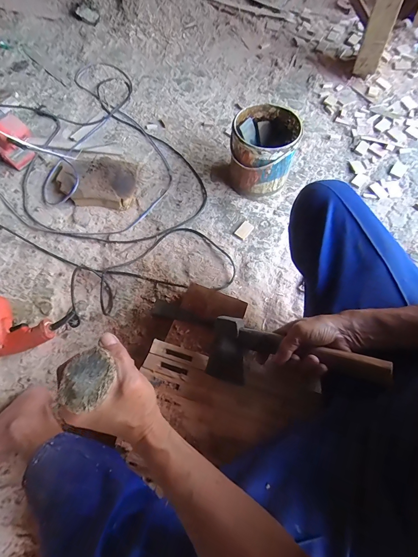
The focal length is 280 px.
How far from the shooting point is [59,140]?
960mm

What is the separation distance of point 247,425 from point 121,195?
2.290ft

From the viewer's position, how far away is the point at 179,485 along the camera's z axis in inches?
11.23

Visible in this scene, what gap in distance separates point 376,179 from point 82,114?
3.396ft

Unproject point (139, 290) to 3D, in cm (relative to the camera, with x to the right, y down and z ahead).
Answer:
(-18.7, 3.2, 75.8)

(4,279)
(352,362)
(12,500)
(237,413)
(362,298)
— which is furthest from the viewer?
(4,279)

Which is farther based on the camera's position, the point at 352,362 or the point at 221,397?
the point at 221,397

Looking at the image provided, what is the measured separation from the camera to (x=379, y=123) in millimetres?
987

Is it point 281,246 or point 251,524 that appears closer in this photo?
point 251,524

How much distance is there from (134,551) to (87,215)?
2.517ft

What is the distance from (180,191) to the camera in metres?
0.887

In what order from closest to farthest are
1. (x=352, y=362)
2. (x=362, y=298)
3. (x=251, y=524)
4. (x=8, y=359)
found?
(x=251, y=524) → (x=352, y=362) → (x=362, y=298) → (x=8, y=359)

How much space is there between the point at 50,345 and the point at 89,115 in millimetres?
812

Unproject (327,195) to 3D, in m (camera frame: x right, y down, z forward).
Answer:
(0.205, -0.143, 0.487)

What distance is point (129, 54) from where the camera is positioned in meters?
1.123

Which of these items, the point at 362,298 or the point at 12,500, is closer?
the point at 362,298

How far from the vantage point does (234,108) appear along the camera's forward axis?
102.8cm

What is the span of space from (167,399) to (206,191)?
619 millimetres

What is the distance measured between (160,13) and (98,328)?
1295 millimetres

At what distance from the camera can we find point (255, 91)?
1059mm

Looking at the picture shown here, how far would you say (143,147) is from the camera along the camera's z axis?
3.122 feet

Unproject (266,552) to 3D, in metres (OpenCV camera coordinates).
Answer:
(0.054, 0.257, 0.264)

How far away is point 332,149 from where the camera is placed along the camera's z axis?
3.173 ft
